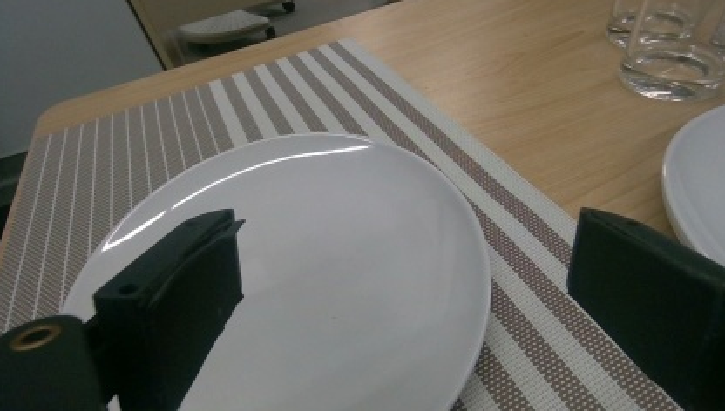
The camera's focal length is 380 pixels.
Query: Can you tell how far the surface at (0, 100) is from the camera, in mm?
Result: around 1160 mm
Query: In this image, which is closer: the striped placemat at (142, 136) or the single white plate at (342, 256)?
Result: the single white plate
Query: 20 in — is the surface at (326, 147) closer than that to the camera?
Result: yes
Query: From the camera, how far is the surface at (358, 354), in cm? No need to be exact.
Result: around 16 cm
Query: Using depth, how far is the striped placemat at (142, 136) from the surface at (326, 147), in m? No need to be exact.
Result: around 0.17 m
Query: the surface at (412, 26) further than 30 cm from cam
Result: yes
